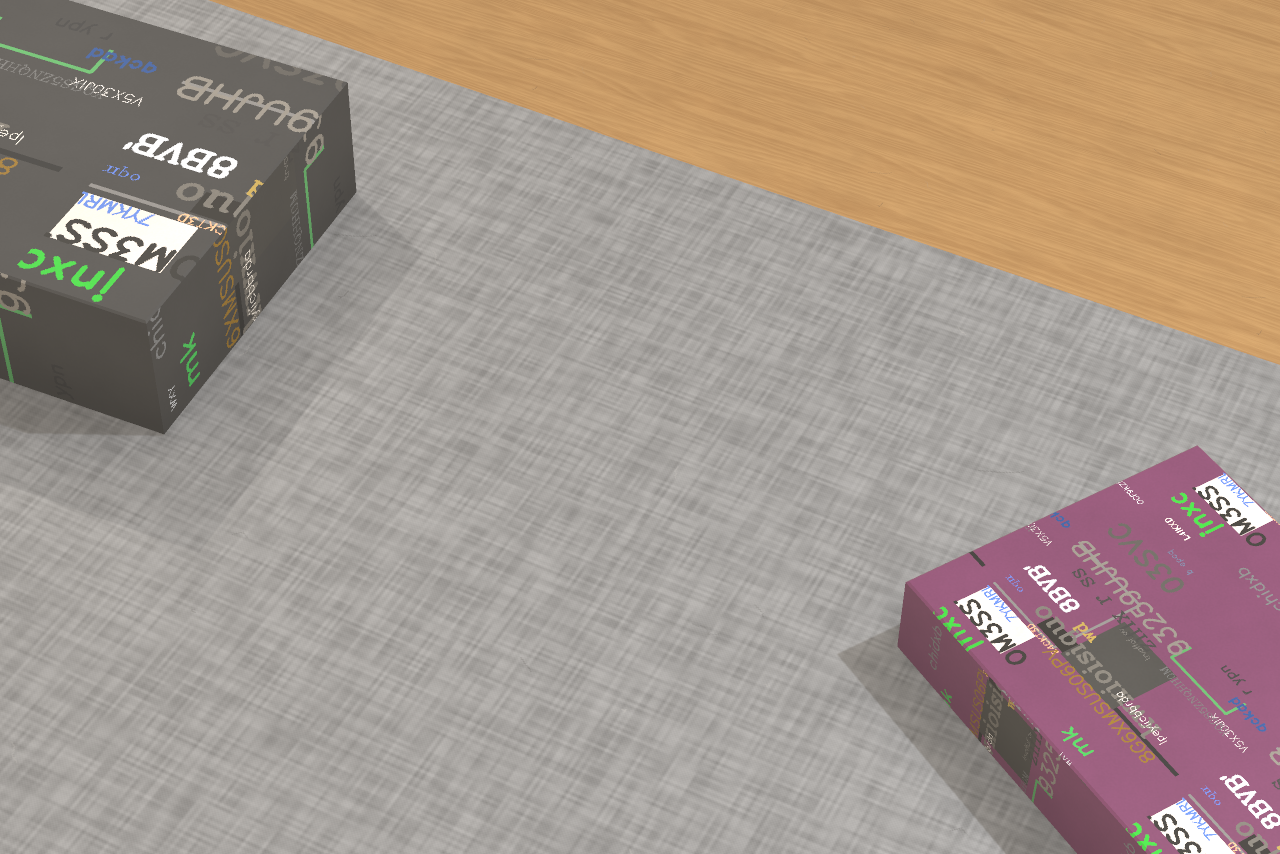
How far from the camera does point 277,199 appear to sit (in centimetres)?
102.9

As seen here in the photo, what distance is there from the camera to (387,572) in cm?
95.4

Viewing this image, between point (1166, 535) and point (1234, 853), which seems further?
point (1166, 535)

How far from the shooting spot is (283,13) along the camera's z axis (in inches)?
98.12

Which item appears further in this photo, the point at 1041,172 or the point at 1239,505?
the point at 1041,172

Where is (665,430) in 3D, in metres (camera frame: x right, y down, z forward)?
(0.010, 0.001, 1.005)

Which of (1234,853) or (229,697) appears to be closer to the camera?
(1234,853)

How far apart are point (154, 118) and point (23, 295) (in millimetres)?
101

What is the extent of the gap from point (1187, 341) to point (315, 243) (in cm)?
34.7

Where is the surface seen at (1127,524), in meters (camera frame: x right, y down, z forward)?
(0.169, 0.034, 0.927)

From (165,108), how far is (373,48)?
143.3cm

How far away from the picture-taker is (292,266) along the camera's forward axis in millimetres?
1061

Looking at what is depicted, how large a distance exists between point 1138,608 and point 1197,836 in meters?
0.093

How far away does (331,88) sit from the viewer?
1.053 meters

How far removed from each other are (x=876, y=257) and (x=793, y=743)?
24.9 cm

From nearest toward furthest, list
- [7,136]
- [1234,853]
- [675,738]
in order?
1. [1234,853]
2. [675,738]
3. [7,136]

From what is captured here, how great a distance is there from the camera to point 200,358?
3.308ft

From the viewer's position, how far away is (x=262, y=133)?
1033mm

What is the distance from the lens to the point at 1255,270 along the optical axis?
226.1 centimetres

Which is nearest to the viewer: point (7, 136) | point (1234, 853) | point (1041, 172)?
point (1234, 853)

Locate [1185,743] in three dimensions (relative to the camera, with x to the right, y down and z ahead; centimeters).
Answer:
(17.5, 10.2, 86.0)

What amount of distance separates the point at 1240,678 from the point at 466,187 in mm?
393

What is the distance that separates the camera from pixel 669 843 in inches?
34.38
